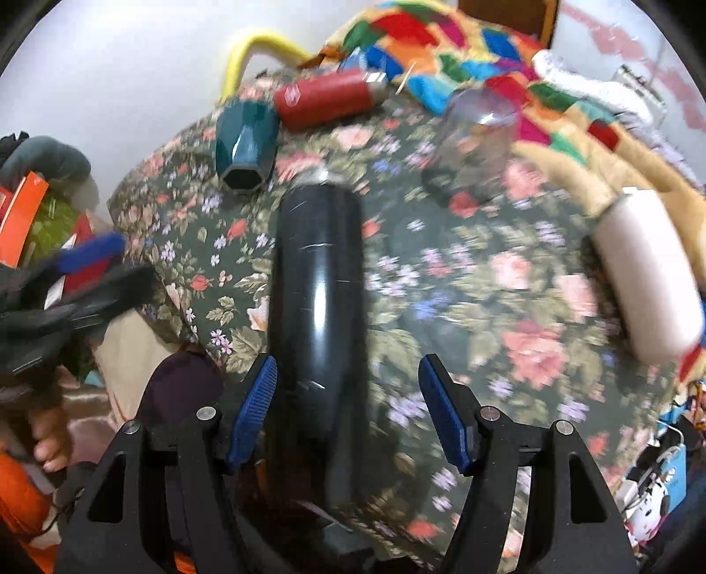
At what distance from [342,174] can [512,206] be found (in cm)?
16.2

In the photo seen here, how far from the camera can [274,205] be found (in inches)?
9.61

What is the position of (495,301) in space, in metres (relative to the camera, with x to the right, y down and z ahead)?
(0.111, 0.007, 0.178)

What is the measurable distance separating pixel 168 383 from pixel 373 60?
702 mm

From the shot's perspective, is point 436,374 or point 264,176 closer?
point 436,374

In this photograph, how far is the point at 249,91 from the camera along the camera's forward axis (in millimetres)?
444

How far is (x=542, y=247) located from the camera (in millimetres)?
184

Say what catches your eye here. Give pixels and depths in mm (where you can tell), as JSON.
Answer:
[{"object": "white cup", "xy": [644, 283]}, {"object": "red bottle", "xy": [327, 97], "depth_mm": 244}, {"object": "clear glass", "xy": [472, 141]}, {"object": "tall black cup", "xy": [318, 283], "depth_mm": 151}, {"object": "teal faceted cup", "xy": [247, 141], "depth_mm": 215}]

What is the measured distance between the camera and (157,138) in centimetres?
88.2

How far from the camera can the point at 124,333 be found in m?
0.473

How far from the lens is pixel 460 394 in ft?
0.268

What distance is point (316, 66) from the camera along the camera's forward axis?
60.6 centimetres

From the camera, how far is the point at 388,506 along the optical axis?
0.142 meters

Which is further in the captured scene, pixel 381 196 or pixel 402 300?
pixel 381 196

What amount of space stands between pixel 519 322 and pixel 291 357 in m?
0.159

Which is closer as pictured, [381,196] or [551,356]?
[551,356]

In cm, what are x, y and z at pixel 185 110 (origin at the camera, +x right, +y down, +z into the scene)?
(-72.2, -82.5, 88.0)

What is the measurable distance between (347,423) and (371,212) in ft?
0.539
